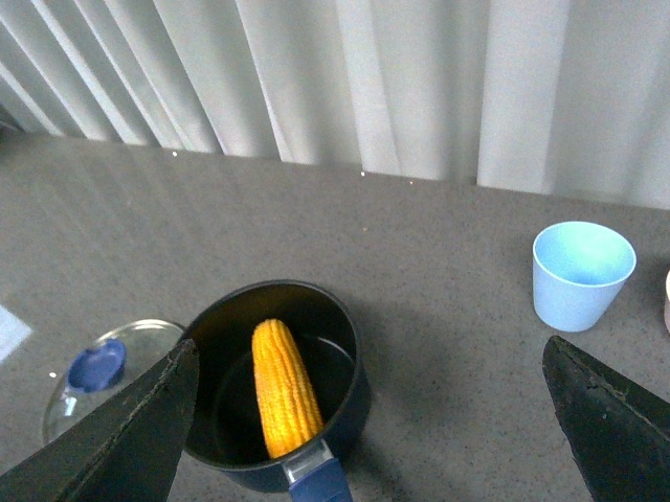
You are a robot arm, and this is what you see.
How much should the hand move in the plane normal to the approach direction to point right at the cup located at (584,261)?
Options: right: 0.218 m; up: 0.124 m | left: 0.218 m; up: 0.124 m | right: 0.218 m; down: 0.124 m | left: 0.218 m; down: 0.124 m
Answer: right: 0.218 m; down: 0.124 m
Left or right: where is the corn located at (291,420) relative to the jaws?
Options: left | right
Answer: left
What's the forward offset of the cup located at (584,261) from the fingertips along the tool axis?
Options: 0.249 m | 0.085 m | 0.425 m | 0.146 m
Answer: 0.249 m
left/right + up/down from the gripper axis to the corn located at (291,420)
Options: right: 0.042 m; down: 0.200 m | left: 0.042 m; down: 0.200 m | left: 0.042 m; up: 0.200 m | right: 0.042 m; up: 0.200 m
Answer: left: 0.042 m; down: 0.200 m
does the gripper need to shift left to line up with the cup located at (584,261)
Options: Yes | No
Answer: No
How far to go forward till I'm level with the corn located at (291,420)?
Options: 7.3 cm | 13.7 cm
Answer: 13.7 cm
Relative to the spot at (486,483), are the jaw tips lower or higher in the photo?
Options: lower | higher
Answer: higher
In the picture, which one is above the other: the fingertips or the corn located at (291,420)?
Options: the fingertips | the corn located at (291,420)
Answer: the fingertips
